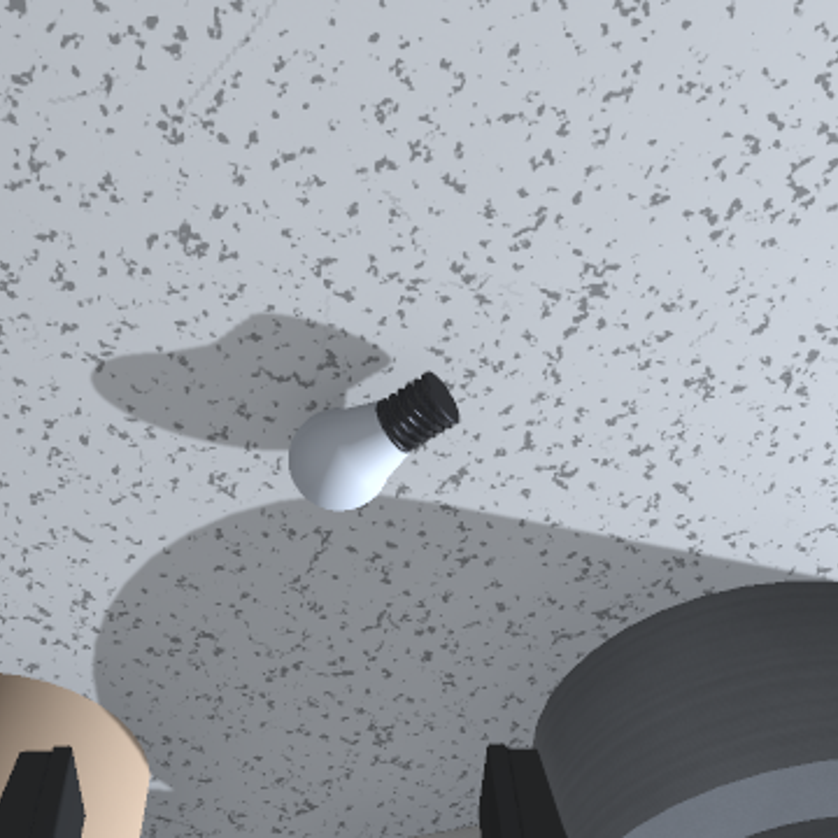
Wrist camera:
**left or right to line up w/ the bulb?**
Right

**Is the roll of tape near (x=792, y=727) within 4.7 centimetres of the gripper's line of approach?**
No

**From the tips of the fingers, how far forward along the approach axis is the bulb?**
7.4 centimetres

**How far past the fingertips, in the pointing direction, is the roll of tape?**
5.2 centimetres

